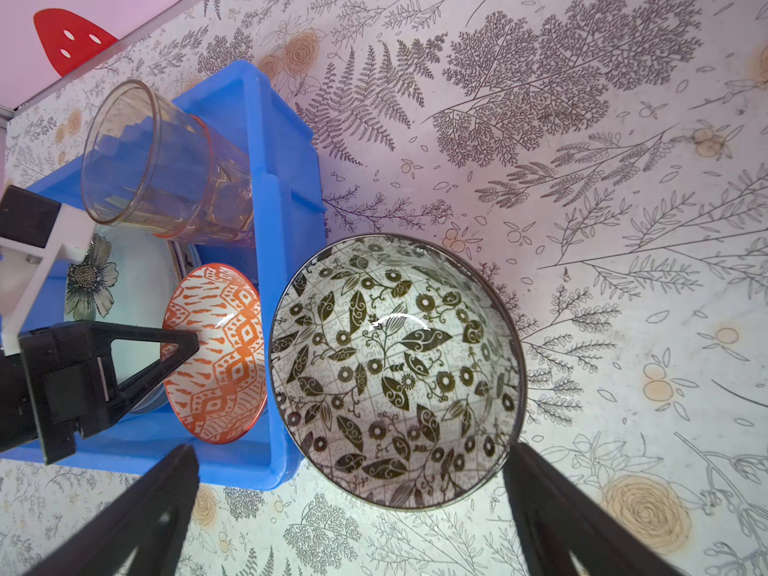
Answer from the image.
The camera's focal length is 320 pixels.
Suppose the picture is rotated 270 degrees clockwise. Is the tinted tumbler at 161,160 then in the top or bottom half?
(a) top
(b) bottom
b

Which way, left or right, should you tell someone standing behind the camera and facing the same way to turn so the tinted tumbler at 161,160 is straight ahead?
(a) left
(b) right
a

